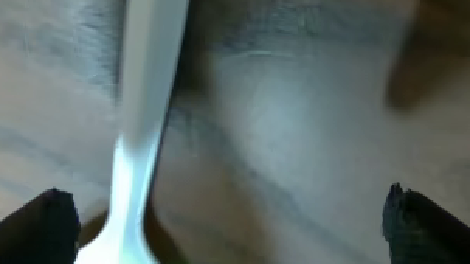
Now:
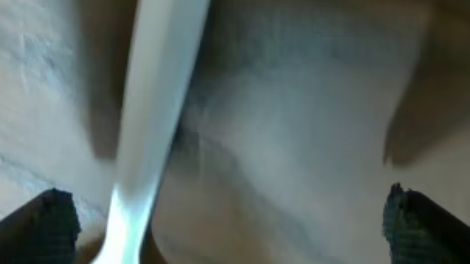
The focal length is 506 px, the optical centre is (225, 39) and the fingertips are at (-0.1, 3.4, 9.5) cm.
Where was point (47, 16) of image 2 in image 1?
[51, 7]
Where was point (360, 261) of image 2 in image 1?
[348, 230]
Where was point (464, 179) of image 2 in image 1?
[438, 148]
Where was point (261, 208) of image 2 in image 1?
[252, 182]
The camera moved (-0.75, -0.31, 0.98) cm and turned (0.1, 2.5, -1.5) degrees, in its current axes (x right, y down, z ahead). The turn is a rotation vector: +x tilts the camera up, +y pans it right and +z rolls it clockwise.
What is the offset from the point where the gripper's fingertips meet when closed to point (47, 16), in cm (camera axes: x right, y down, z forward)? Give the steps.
Match in image 1: (51, 7)
Lens distortion: small
Without the rotation = (51, 7) rotated by (-0.1, -2.5, 1.5) degrees = (27, 2)
Parallax in x = 27 - 47 = -20 px
Pixels from centre = 27 - 225 = -198 px
Depth = (focal length × move right - pixels from centre × move ahead) / parallax = (506 × (-0.75) - (-198) × 0.98) / (-20) = (-379.5 - (-194.04)) / (-20) = -185.46 / (-20) = 9.3 cm
Right of the camera = (x - centre x) × depth / focal length = (47 - 225) × 9.3 / 506 = -3.3 cm
Down from the camera = (y - centre y) × depth / focal length = (16 - 39) × 9.3 / 506 = -0.4 cm
From the fingertips = (right, down, depth) - fingertips = (-3.3, -0.4, 9.3) - (-0.1, 3.4, 9.5) = (-3.2, -3.8, -0.2) cm
Would closing now pinch that exact spot? no
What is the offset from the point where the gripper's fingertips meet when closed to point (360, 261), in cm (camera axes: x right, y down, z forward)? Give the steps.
Match in image 1: (348, 230)
Lens distortion: small
Without the rotation = (348, 230) rotated by (-0.1, -2.5, 1.5) degrees = (320, 232)
Parallax in x = 320 - 360 = -40 px
Pixels from centre = 320 - 225 = 95 px
Depth = (focal length × move right - pixels from centre × move ahead) / parallax = (506 × (-0.75) - 95 × 0.98) / (-40) = (-379.5 - 93.1) / (-40) = -472.6 / (-40) = 11.8 cm
Right of the camera = (x - centre x) × depth / focal length = (360 - 225) × 11.8 / 506 = 3.1 cm
Down from the camera = (y - centre y) × depth / focal length = (261 - 39) × 11.8 / 506 = 5.2 cm
From the fingertips = (right, down, depth) - fingertips = (3.1, 5.2, 11.8) - (-0.1, 3.4, 9.5) = (3.2, 1.8, 2.3) cm
Would closing now pinch that exact spot? no
